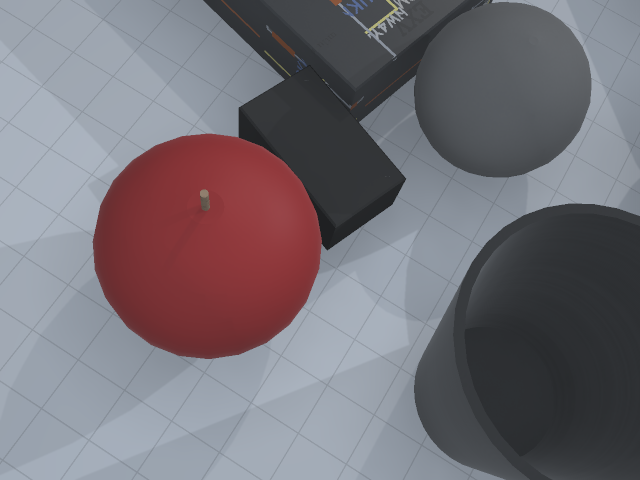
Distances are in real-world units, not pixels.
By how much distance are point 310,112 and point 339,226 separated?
4.8 centimetres

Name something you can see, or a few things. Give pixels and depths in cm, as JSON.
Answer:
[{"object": "box", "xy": [323, 152], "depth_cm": 27.0}]

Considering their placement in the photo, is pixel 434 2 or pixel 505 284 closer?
pixel 505 284

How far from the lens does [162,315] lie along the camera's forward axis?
0.21 meters

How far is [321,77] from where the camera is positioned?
284mm

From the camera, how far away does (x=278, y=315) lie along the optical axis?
225 mm

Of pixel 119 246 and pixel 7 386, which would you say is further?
pixel 7 386

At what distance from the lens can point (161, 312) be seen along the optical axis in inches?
8.40

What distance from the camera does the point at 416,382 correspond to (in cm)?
26.4

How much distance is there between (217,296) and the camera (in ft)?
0.69

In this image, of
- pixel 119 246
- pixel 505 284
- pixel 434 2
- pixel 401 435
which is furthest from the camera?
pixel 434 2

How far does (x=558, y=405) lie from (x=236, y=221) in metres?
0.15

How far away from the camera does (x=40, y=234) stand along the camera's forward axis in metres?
0.28

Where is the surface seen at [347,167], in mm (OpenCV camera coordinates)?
(10, -28, 269)

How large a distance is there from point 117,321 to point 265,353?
0.06 m

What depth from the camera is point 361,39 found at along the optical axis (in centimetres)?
27.8

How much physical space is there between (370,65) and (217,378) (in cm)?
13.3

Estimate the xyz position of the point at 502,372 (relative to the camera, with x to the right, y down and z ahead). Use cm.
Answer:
(7.1, 5.1, 27.3)
